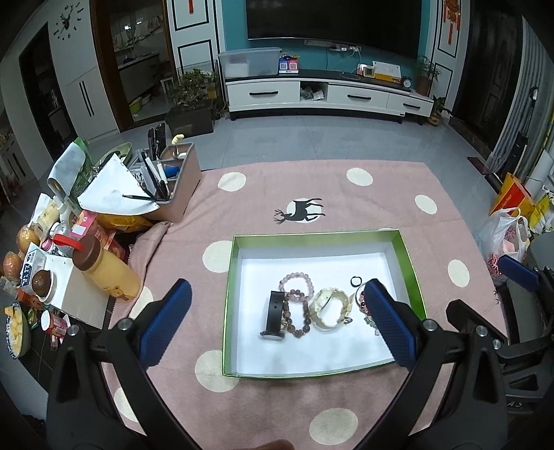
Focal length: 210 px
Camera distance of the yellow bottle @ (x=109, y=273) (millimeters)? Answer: about 260 millimeters
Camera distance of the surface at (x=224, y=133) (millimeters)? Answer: about 1568 millimeters
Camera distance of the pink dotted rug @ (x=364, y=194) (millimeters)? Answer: about 474 millimeters
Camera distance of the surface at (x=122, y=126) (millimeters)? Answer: about 1844 millimeters
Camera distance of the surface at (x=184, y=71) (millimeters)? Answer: about 1483 millimeters
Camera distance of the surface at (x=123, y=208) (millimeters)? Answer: about 316 millimeters
